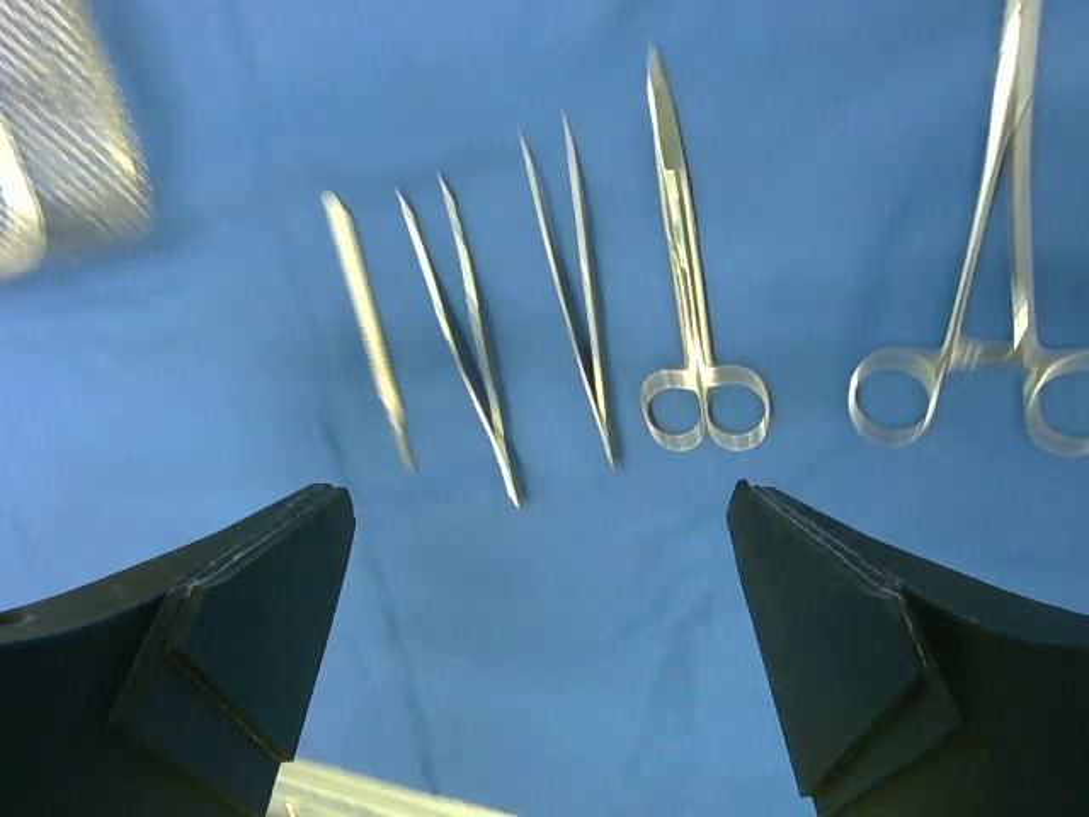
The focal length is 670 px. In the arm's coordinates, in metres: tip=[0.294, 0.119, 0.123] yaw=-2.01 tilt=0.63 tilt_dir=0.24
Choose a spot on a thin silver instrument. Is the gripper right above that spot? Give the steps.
Thin silver instrument: at (591, 373)
Where the gripper would land: (662, 347)
Gap right in the picture ≈ -0.028 m
Gap up in the picture ≈ -0.014 m
Picture right, in the arm's axes = (cos(yaw), sin(yaw)) = (cos(-2.01), sin(-2.01)) = (-0.425, -0.905)
Picture up, in the arm's axes = (-sin(yaw), cos(yaw)) = (0.905, -0.425)
Move = gap right × picture right + gap up × picture up = -0.028 × (-0.425, -0.905) + (-0.014) × (0.905, -0.425) = (-0.001, 0.031) m
Goal = tip + move = (0.294, 0.119) + (-0.001, 0.031) = (0.293, 0.150) m
Length of the move = √((-0.001)² + 0.031²) = 0.031 m
Lined up (within 0.02 m)? 0.031 ≥ 0.02, so no
